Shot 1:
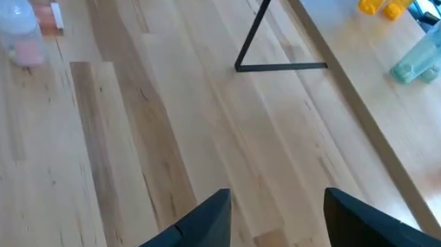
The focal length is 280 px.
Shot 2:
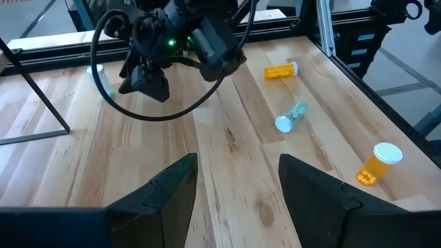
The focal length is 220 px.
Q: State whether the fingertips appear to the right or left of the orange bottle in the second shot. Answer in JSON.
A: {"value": "left"}
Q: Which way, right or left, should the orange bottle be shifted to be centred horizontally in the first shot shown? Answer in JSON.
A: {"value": "left"}
